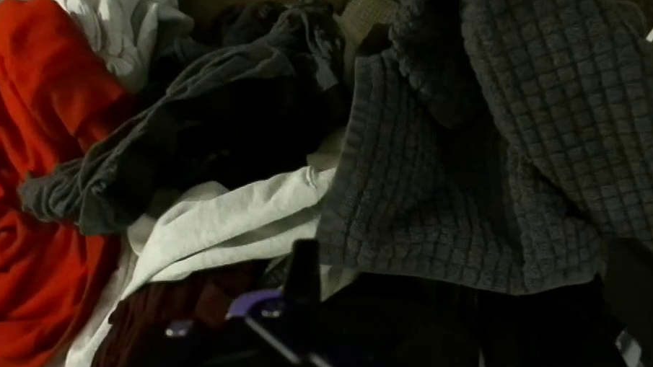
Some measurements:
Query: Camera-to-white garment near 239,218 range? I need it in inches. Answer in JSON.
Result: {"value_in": 16.2}
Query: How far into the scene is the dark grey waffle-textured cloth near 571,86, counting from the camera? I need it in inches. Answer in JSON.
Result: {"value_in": 14.5}
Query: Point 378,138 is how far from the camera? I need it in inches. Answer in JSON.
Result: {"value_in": 16.8}
